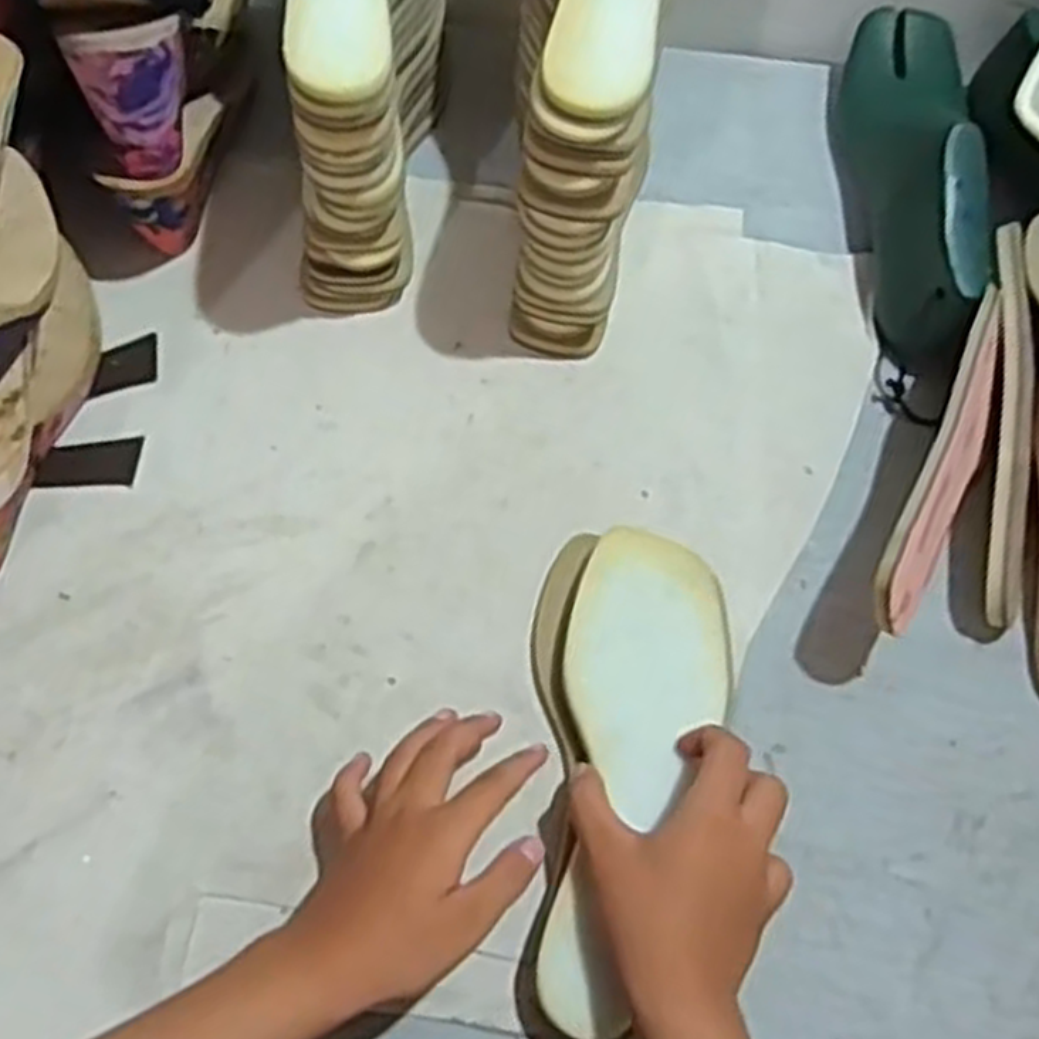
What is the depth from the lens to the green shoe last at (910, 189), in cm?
69.4
